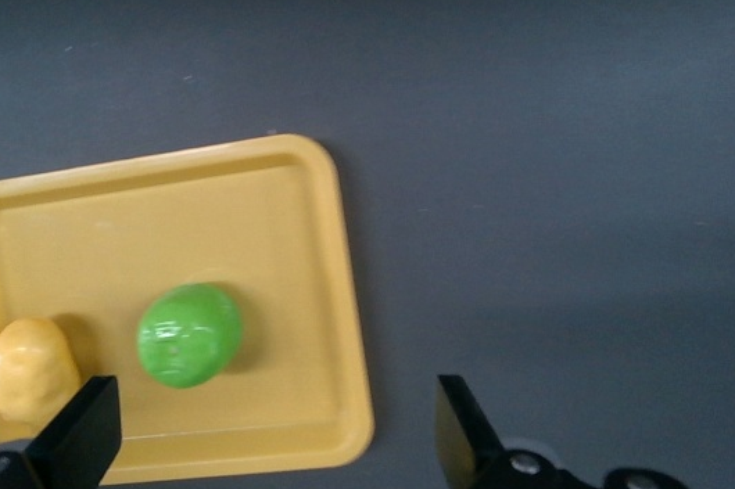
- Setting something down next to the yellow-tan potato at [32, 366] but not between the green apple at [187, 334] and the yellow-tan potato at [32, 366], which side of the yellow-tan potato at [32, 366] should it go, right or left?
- Left.
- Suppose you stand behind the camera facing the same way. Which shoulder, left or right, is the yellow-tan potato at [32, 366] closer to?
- Left.
